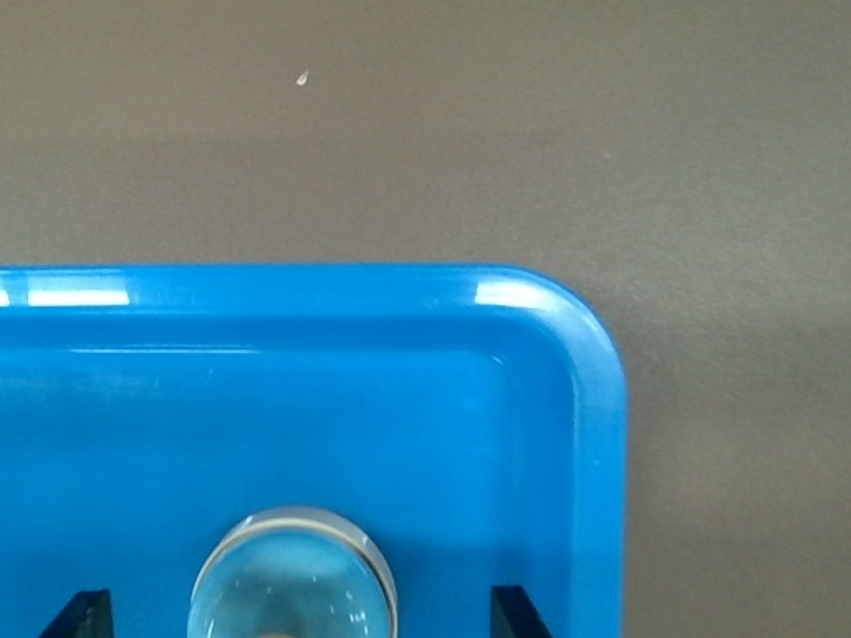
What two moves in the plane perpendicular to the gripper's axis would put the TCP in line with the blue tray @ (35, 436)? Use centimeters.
8.9 cm to the left and 3.1 cm up.
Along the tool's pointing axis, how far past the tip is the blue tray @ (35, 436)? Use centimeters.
4.9 cm.
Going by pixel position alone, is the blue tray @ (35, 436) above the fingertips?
Yes.
